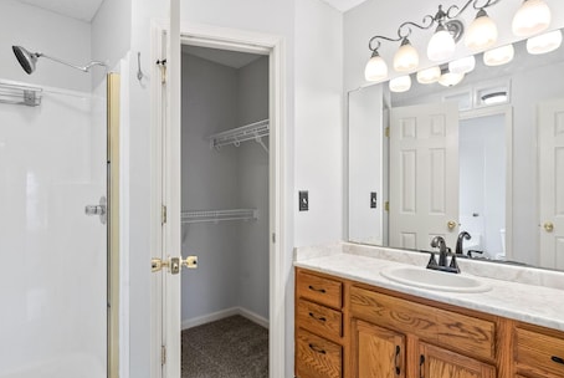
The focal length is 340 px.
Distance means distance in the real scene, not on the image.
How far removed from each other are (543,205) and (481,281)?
0.46 meters

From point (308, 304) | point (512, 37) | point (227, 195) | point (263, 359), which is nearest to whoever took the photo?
point (512, 37)

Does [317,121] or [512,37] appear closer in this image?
[512,37]

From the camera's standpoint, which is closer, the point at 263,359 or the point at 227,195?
the point at 263,359

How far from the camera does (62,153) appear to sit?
1895 millimetres

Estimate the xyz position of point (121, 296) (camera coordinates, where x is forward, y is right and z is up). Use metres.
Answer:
(1.87, -0.87, -0.59)

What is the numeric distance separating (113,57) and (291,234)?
1.43 metres

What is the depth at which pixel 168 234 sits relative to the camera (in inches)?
49.1

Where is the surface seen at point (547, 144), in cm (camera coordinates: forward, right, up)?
(156, 124, 20)

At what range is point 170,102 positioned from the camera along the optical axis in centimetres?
124

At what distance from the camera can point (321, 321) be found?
199cm

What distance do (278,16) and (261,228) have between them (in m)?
1.86

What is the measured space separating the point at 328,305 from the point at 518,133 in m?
1.33

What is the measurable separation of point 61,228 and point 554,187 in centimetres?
252

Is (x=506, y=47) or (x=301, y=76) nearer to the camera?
(x=506, y=47)

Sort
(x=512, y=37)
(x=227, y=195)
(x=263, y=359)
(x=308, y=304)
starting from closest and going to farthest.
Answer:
(x=512, y=37), (x=308, y=304), (x=263, y=359), (x=227, y=195)

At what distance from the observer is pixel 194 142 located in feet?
10.7

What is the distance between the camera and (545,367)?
114 cm

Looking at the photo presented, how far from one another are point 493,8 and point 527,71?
15.7 inches

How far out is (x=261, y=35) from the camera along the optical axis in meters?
2.12

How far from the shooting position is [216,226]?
11.3 ft

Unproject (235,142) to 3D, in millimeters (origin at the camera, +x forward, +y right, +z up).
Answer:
(3166, -427, 429)

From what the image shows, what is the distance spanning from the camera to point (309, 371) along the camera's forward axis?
2.05m
